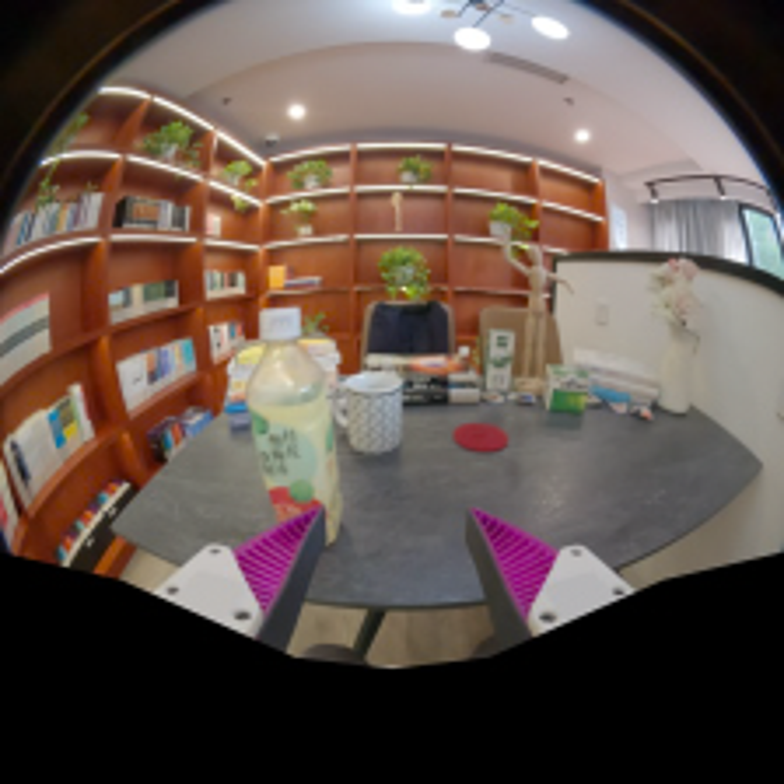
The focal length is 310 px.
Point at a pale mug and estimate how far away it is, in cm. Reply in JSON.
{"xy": [372, 411], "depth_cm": 39.6}
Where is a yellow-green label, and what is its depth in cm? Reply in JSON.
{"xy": [295, 418], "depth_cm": 20.3}
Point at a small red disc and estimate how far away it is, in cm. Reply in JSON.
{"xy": [481, 435], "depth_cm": 46.0}
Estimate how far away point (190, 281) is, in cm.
155.6
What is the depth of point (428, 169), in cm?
200.2
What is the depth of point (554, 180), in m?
2.089
